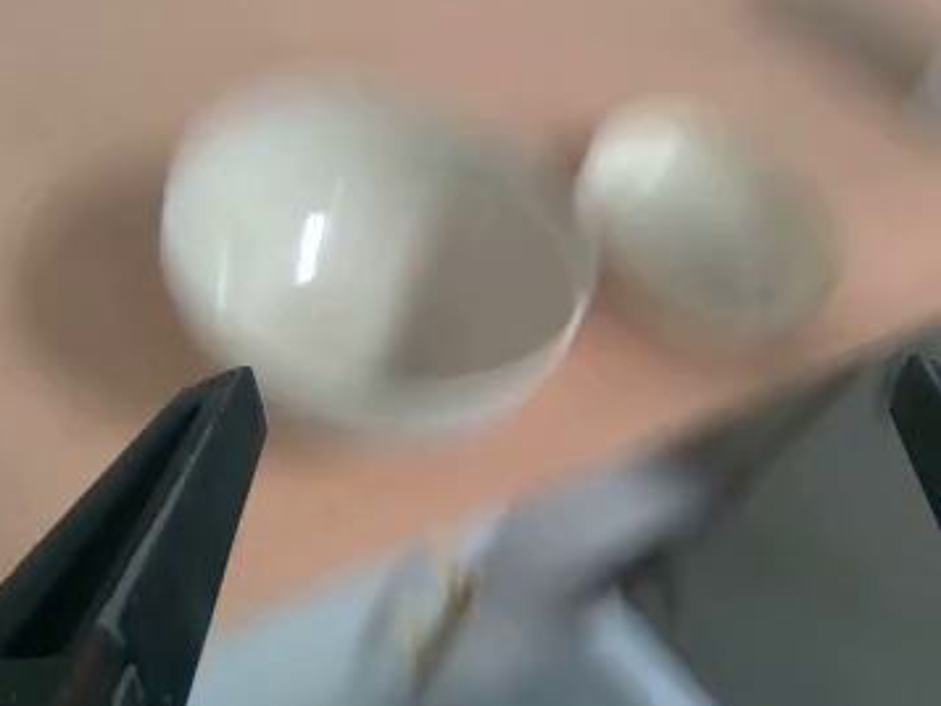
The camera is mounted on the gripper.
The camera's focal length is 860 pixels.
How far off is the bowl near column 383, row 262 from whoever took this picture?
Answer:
33.5 centimeters
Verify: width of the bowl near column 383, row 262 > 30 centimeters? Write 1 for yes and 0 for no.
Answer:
0
